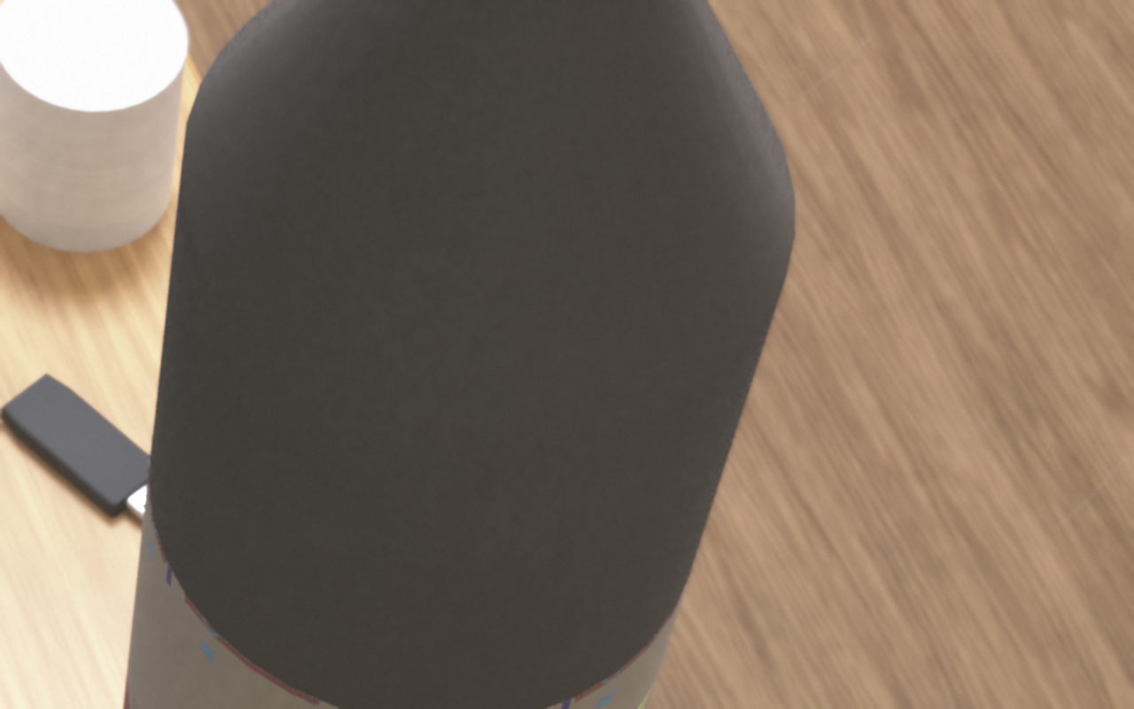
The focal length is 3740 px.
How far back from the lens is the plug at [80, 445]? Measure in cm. 76.8cm
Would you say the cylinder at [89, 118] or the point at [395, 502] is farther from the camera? the cylinder at [89, 118]
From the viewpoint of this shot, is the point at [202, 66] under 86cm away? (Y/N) N
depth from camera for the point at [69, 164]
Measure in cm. 78.0cm
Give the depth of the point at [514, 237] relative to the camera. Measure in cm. 49.3cm
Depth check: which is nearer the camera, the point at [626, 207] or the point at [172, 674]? the point at [626, 207]
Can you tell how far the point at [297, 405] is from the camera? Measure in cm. 51.4cm
